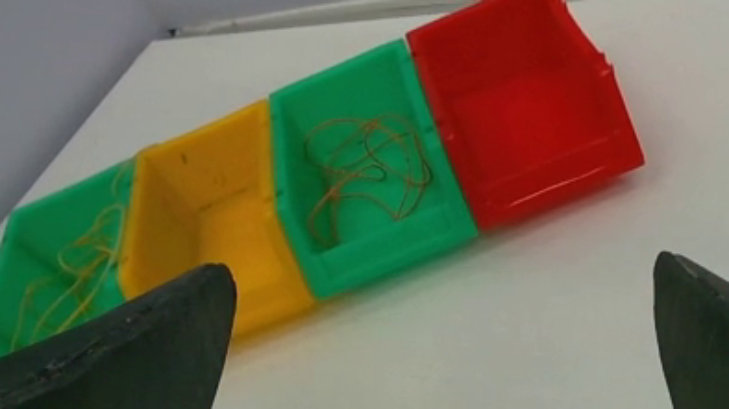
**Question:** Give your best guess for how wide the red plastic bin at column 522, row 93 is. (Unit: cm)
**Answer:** 11.9 cm

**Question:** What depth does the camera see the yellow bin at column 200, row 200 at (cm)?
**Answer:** 63.0 cm

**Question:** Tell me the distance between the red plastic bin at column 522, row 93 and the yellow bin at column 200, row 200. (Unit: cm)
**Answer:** 29.1 cm

